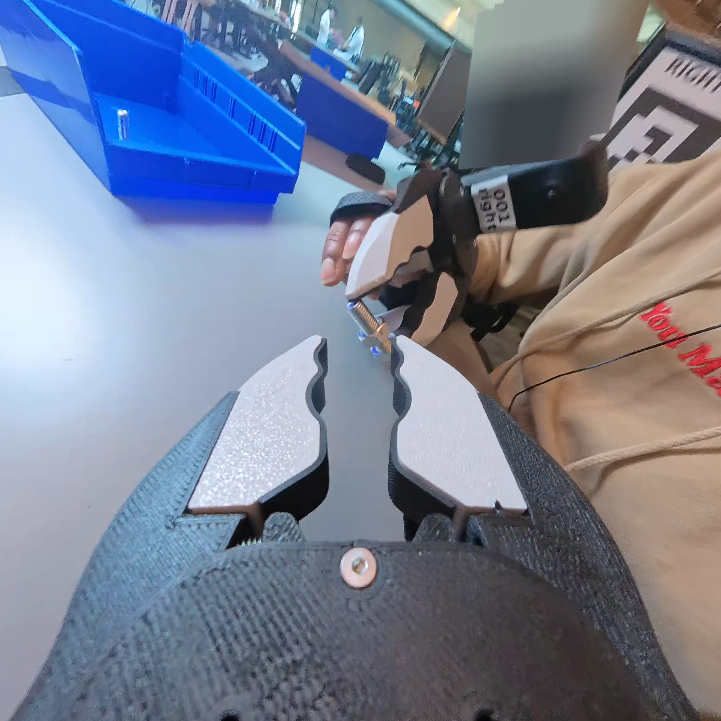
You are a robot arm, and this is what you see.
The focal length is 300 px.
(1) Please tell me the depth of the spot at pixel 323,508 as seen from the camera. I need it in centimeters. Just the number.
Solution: 17.6
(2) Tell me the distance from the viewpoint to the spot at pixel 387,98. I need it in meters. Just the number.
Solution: 4.972
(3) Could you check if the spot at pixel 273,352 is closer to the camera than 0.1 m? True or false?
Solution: False.
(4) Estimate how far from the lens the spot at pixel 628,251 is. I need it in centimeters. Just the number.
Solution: 27.5
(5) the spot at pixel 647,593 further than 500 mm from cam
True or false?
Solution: False.
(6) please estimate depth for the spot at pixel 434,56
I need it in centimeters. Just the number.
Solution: 491.3
